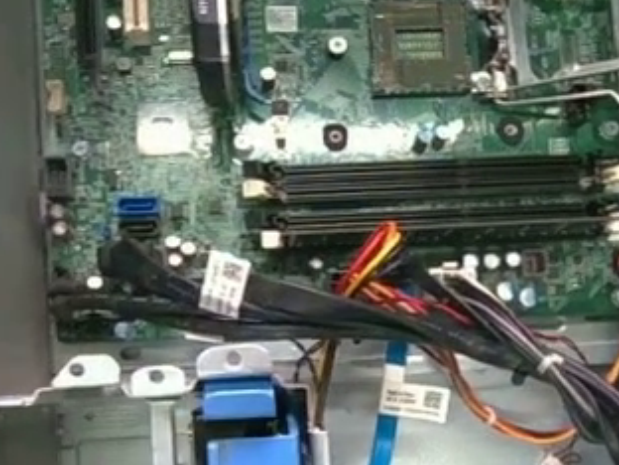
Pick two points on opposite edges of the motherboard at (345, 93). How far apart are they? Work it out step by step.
True size ≈ 22.8 cm
Opposite edges: (44, 93), (602, 93)
Size in pixels = 602 − 44 = 558 px
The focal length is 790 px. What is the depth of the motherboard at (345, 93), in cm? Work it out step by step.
Distance = focal length × true size / size in pixels = 790 × 22.8 / 558 = 32.3 cm
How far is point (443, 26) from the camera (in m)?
0.332
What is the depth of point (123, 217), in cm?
31.8
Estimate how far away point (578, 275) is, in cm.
33.4
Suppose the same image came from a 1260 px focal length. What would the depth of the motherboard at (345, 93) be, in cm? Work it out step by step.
Distance = focal length × true size / size in pixels = 1260 × 22.8 / 558 = 51.5 cm
